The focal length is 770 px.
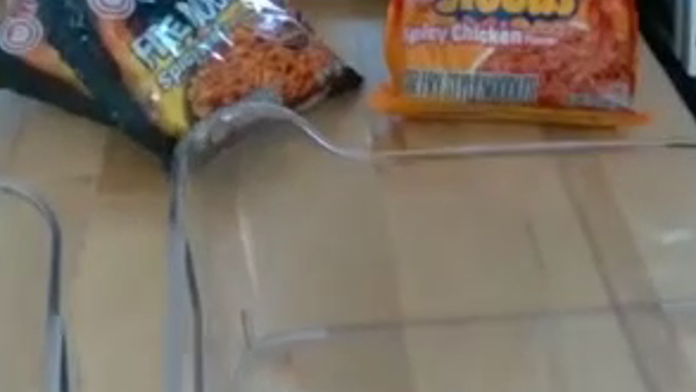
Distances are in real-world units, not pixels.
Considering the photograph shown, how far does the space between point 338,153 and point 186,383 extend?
15.9cm

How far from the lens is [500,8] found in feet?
1.345

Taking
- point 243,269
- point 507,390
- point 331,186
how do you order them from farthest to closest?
point 331,186 → point 243,269 → point 507,390

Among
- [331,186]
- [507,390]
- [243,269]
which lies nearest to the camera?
[507,390]

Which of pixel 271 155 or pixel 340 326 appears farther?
pixel 271 155

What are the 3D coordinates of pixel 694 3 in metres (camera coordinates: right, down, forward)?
(0.212, -0.116, 0.496)

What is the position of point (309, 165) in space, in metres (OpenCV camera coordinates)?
(-0.020, -0.015, 0.403)

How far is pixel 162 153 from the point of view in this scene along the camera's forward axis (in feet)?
1.212

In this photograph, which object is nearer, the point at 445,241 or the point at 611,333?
the point at 611,333

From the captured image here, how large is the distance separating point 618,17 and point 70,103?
28.8cm

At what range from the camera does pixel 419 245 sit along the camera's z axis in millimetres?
363

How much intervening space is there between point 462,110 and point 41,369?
247 mm

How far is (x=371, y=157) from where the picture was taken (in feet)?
1.344

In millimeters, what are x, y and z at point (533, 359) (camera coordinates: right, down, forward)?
(77, 68, 317)

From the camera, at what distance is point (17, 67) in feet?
1.311

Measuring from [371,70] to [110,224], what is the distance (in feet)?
0.620

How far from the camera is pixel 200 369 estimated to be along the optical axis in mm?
302

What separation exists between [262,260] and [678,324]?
0.186 metres

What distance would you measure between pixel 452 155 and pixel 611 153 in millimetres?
88

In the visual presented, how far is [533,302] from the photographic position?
0.341 metres

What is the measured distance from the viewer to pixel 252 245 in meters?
0.355

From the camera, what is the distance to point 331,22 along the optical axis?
0.512 meters

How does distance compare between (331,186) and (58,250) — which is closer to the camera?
(58,250)
